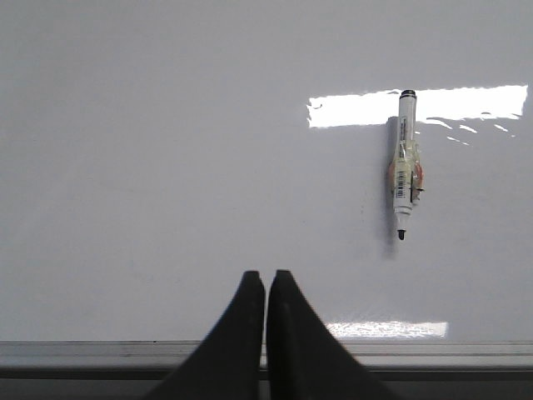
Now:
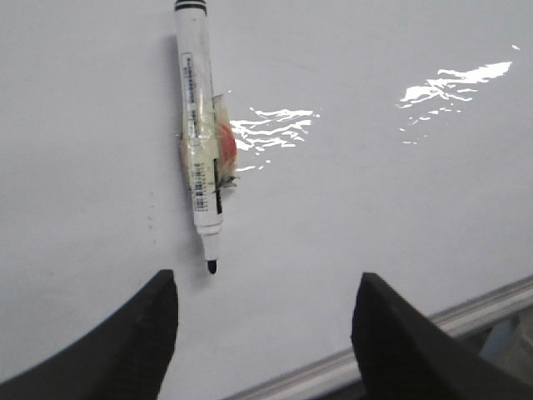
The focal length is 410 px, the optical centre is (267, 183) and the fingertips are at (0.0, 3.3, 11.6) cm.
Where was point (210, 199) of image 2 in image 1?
[407, 192]
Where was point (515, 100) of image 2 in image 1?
out of view
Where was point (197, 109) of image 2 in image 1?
[406, 143]
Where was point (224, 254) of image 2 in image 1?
[409, 234]
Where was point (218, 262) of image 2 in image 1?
[405, 234]
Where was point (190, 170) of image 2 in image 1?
[395, 176]
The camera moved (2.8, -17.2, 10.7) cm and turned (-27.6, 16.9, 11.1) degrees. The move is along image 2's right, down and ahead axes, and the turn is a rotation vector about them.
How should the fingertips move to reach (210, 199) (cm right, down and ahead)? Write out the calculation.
Same point in image 1: (407, 192)
Lens distortion: small
With the camera's turn undone = (407, 192) rotated by (27.6, -16.9, -11.1) degrees = (267, -33)
Shift in y = -33 - 199 = -232 px
Pixels from centre = -33 - 183 = -216 px
Depth = (focal length × move down - pixels from centre × move ahead) / shift = (410 × (-17.2) - (-216) × 10.7) / (-232) = (-7052 - (-2311.2)) / (-232) = -4740.8 / (-232) = 20.4 cm
Right of the camera = (x - centre x) × depth / focal length = (210 - 267) × 20.4 / 410 = -2.8 cm
Down from the camera = (y - centre y) × depth / focal length = (199 - 183) × 20.4 / 410 = 0.8 cm
Offset = (right, down, depth) - fingertips = (-2.8, 0.8, 20.4) - (0.0, 3.3, 11.6) = (-2.8, -2.5, 8.8) cm
Between the fingers? no
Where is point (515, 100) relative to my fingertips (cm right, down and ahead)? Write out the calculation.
Same point in image 1: out of view, so can't triangulate
Estimated depth ≈ 26.9 cm
Right of the camera ≈ 16.1 cm
Down from the camera ≈ -5.4 cm
Offset = (right, down, depth) - fingertips = (16.1, -5.4, 26.9) - (0.0, 3.3, 11.6) = (16.1, -8.7, 15.3) cm
Between the fingers? no
